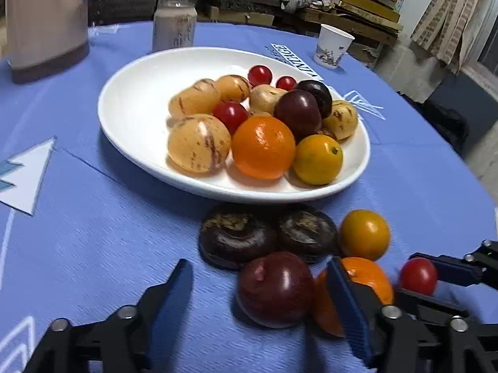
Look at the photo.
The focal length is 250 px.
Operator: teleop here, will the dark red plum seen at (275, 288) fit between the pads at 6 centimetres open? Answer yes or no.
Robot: Yes
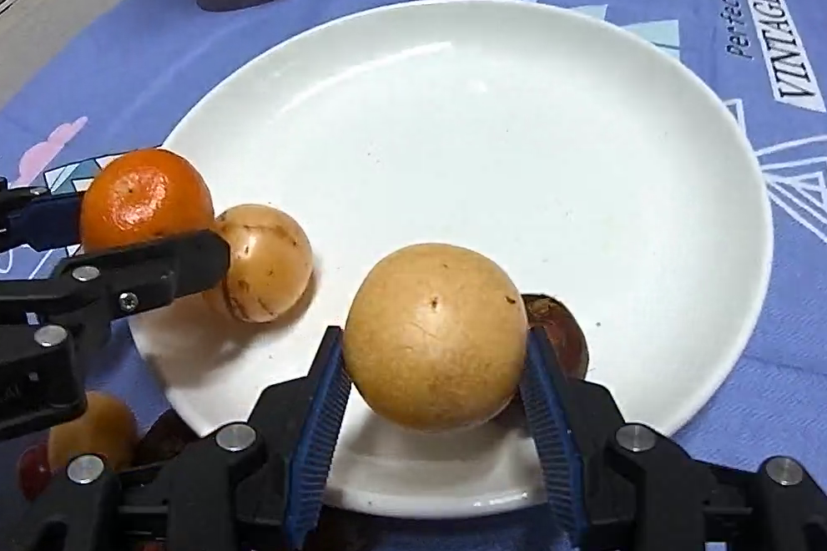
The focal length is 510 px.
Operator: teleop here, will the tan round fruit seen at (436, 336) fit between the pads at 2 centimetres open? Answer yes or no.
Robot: No
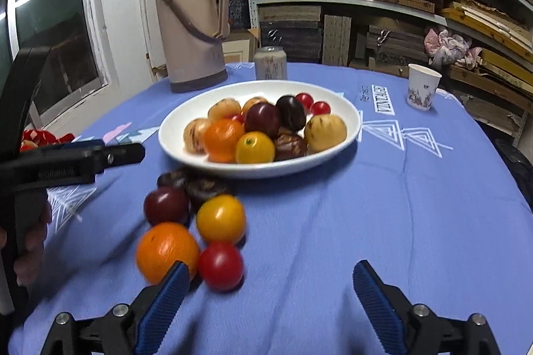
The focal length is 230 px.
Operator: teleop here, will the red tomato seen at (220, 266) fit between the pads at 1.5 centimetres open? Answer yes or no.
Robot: No
